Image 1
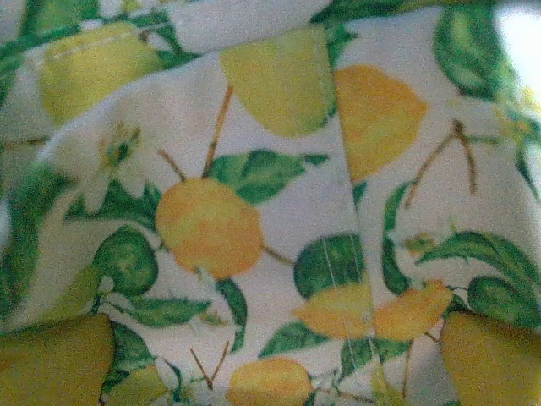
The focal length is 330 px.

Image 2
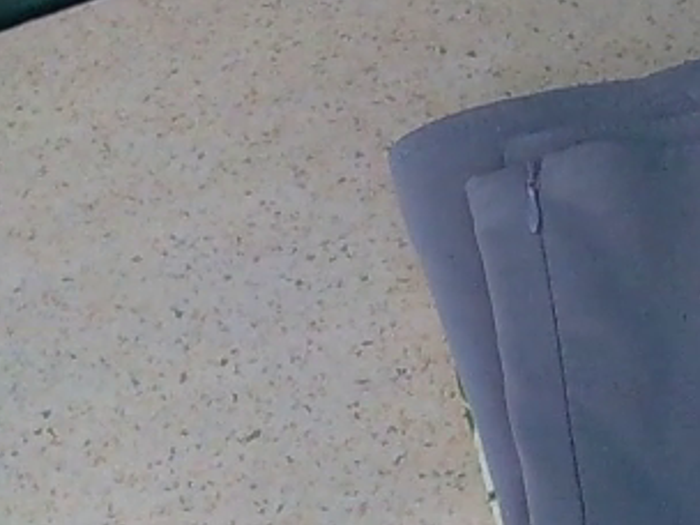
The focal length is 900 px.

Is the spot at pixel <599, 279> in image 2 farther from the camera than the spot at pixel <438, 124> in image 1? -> yes
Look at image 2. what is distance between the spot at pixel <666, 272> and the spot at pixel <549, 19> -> around 18.0 centimeters
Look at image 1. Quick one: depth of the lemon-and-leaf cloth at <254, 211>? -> around 8.7 centimeters
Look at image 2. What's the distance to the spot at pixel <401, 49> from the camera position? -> around 44.5 centimeters
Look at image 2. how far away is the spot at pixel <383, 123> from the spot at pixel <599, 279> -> around 16.9 centimeters
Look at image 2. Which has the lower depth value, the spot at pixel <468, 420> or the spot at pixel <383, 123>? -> the spot at pixel <468, 420>
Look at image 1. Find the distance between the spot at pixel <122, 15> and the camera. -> around 8.3 centimeters
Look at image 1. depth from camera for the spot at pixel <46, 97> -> around 8.5 centimeters
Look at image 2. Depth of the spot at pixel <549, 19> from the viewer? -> around 42.4 centimeters
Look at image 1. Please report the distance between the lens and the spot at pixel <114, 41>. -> around 8.4 centimeters
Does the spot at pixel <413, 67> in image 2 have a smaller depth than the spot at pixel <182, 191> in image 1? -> no
